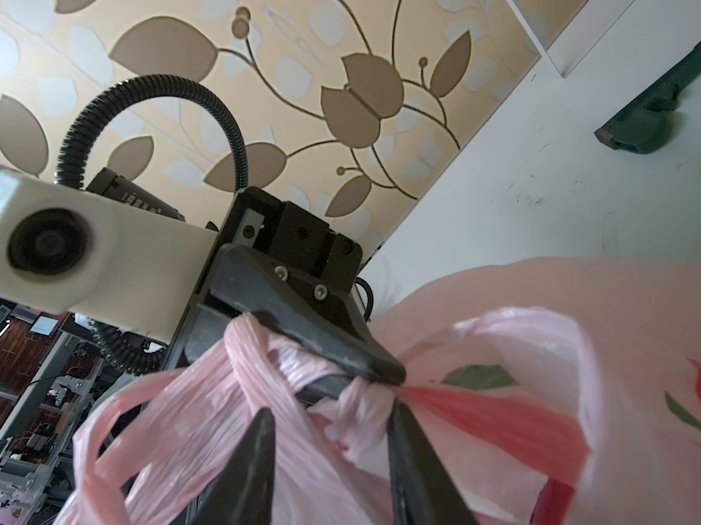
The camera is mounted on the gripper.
Which way do you tap the knot at pixel (359, 401), left or right in this view, to open the gap between it and the handles at pixel (252, 355)?
Right

Reading the scene left to right like a line of text, which comes first, the knot at pixel (359, 401) or the handles at pixel (252, 355)?
The handles

